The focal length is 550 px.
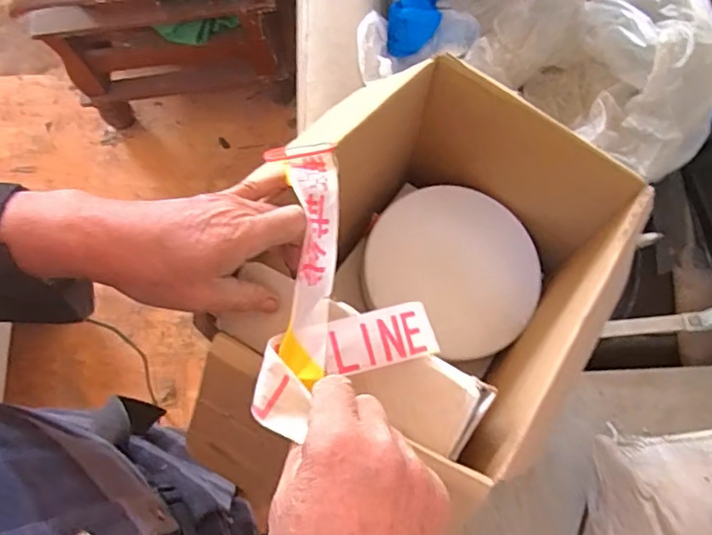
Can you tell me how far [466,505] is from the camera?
37.0cm

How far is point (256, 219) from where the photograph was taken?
0.374 meters

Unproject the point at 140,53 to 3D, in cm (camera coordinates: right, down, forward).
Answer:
(-56.5, -56.3, 141.7)

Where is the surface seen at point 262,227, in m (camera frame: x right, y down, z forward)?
(-0.062, -0.028, 0.368)

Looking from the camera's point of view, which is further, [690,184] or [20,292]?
[690,184]

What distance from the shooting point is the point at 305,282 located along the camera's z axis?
0.383 metres

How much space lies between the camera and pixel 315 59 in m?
0.830

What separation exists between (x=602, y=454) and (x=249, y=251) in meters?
0.486

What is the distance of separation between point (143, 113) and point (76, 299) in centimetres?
139.8

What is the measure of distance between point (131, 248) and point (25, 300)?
0.082 m

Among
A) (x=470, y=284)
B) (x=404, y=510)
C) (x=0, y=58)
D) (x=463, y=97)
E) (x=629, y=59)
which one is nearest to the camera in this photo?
(x=404, y=510)

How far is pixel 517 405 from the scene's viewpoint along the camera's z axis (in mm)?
421

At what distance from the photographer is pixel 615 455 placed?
61.4 cm

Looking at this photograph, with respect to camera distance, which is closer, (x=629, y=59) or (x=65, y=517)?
(x=65, y=517)

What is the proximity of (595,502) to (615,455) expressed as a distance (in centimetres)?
6.3

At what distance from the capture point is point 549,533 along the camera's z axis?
71.3 cm

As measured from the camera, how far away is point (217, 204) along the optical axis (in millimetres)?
376

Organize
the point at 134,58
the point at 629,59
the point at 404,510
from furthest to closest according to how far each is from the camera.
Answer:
1. the point at 134,58
2. the point at 629,59
3. the point at 404,510

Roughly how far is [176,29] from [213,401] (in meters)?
1.198

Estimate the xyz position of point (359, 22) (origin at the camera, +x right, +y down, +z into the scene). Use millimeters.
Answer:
(6, -380, 820)

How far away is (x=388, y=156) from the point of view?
0.566 m

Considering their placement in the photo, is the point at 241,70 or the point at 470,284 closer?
the point at 470,284

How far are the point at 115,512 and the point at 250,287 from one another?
15.2 cm
